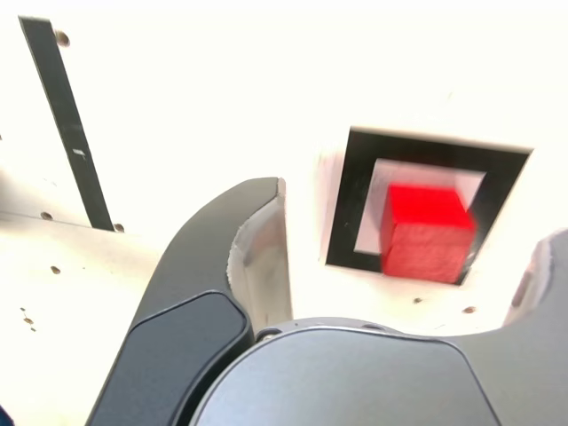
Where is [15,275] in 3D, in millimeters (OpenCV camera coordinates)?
(-261, 61, 337)

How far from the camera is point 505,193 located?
0.657ft

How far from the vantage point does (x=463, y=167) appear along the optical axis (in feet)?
0.644

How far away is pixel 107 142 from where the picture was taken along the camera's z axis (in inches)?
9.01

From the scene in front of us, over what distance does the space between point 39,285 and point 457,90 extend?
0.392 m

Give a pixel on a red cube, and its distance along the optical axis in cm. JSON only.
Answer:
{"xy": [426, 232], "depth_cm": 17.9}

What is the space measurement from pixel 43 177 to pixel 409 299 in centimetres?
29.1

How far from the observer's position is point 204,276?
0.077m

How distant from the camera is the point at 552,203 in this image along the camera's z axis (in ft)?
0.652

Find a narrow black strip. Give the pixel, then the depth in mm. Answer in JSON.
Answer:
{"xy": [67, 120], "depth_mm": 225}

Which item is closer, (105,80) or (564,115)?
(564,115)

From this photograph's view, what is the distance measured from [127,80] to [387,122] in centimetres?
15.2

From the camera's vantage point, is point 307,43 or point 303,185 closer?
point 307,43

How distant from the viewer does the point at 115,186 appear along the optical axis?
25.0cm

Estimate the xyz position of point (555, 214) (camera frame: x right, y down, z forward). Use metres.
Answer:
(0.161, 0.001, 0.202)

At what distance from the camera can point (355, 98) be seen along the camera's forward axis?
185 mm

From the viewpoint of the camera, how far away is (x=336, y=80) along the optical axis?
7.15 inches

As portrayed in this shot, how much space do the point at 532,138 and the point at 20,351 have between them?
565 millimetres
